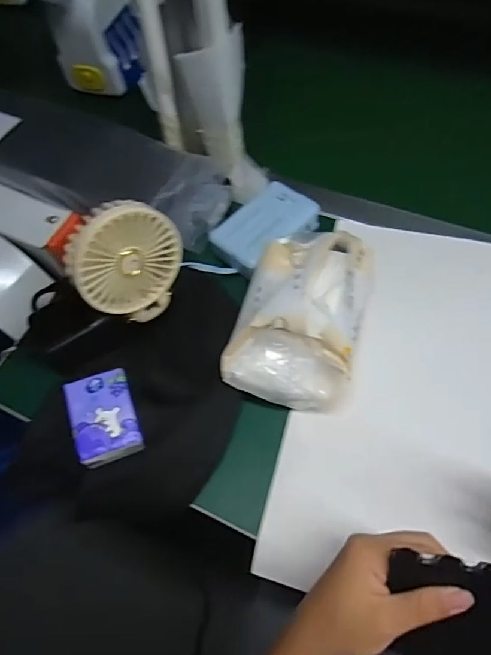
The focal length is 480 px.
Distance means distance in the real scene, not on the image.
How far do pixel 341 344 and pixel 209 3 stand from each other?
0.319m

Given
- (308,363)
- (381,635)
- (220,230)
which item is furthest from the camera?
(220,230)

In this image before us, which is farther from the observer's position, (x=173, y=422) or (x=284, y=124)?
(x=284, y=124)

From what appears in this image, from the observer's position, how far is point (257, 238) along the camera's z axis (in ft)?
1.673

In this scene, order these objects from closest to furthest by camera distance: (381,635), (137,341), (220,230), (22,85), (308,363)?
(381,635)
(308,363)
(220,230)
(137,341)
(22,85)

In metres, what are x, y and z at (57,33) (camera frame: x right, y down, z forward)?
(-0.259, -0.407, 0.657)

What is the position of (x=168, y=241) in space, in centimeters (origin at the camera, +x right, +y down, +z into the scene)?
(-6.4, -7.1, 39.3)

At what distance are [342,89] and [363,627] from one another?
3.319 ft

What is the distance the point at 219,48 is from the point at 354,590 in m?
0.464

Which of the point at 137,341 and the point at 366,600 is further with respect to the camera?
the point at 137,341

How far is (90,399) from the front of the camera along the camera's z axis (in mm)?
426

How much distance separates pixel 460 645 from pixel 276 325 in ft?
1.449

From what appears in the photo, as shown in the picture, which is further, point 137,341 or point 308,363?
point 137,341

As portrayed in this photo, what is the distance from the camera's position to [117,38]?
2.212 feet

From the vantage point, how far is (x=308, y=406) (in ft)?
1.368

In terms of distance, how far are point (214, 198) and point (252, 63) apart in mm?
551

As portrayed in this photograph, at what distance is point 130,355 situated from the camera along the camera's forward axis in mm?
898

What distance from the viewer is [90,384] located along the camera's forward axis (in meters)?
0.432

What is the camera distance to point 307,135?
106.4 cm

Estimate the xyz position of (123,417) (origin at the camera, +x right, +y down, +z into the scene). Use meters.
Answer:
(-0.108, 0.079, 0.418)

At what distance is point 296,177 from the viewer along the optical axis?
43.48 inches

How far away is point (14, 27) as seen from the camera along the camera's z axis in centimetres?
92.6

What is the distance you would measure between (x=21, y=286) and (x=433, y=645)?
65.3cm
